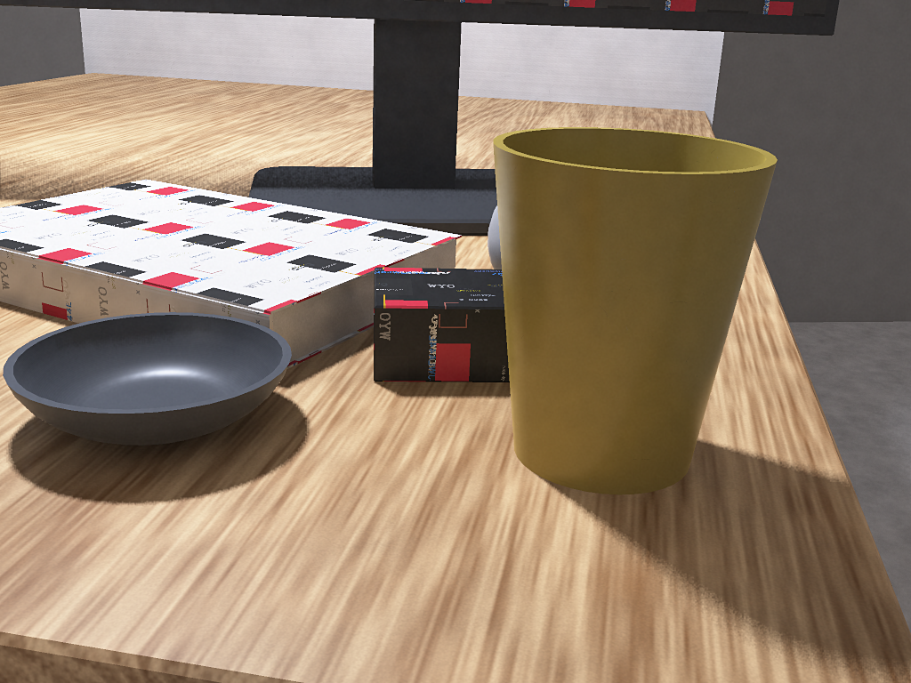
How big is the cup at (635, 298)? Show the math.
True size ≈ 12.0 cm
Edge pixels: (635, 129), (635, 494)
Size in pixels = 494 − 129 = 365 px
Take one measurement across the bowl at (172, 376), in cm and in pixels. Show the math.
True size ≈ 8.4 cm
Edge pixels: (10, 388), (286, 369)
Size in pixels = √((286 − 10)² + (388 − 369)²) = 277 px
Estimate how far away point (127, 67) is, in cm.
137.5
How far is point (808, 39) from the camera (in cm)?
264.4
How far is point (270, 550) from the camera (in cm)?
26.1
